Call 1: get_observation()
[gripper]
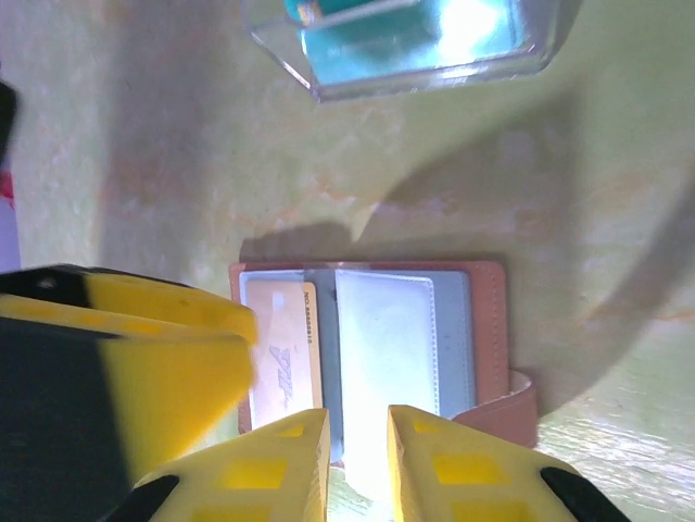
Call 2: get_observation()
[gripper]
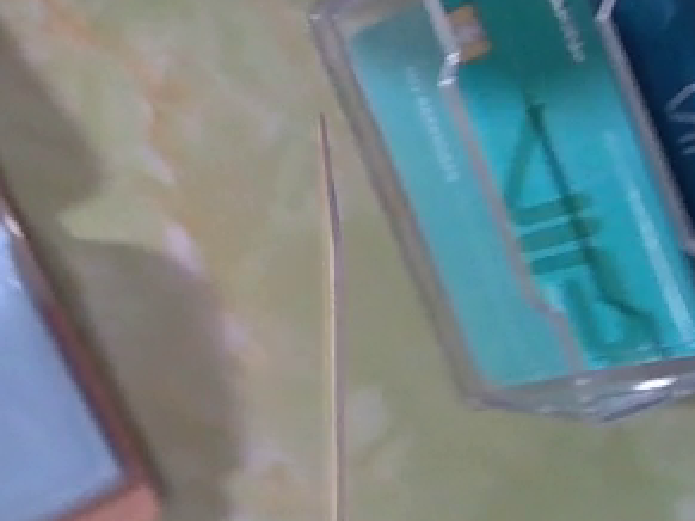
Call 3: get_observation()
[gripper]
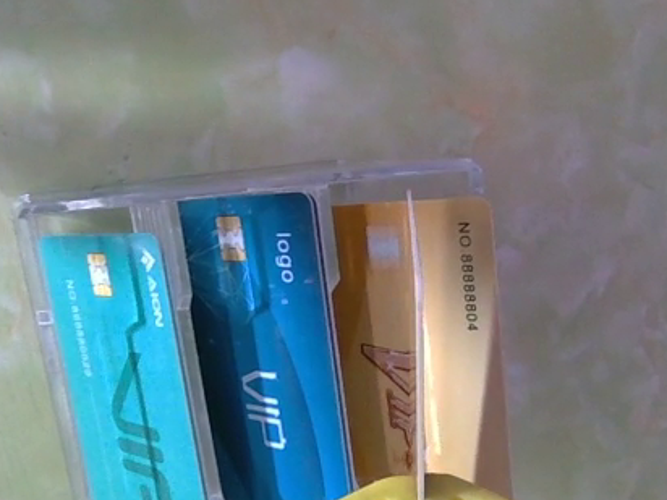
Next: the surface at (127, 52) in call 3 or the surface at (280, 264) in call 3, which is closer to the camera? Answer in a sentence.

Comparing the surface at (127, 52) in call 3 and the surface at (280, 264) in call 3, the smaller distance from the camera belongs to the surface at (280, 264) in call 3.

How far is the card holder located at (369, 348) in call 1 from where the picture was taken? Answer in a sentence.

The card holder located at (369, 348) in call 1 has a depth from the camera of 0.181 m.

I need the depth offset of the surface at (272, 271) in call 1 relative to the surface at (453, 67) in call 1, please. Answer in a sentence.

Along the optical axis, the surface at (272, 271) in call 1 is offset behind the surface at (453, 67) in call 1 by 0.064 m.

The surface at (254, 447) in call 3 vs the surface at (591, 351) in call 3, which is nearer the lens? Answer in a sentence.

In the comparison between the surface at (254, 447) in call 3 and the surface at (591, 351) in call 3, the closer to the camera is the surface at (254, 447) in call 3.

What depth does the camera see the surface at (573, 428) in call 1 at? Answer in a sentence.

Judging by eye, the surface at (573, 428) in call 1 is 0.147 m from the camera.

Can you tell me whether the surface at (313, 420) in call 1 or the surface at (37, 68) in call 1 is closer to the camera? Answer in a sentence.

Out of the surface at (313, 420) in call 1 and the surface at (37, 68) in call 1, closest to the camera is the surface at (313, 420) in call 1.

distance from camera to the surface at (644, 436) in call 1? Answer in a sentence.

The surface at (644, 436) in call 1 lies at roughly 0.134 m from the camera.

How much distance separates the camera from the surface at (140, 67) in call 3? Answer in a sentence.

The distance between the lens and the surface at (140, 67) in call 3 is 0.187 m.

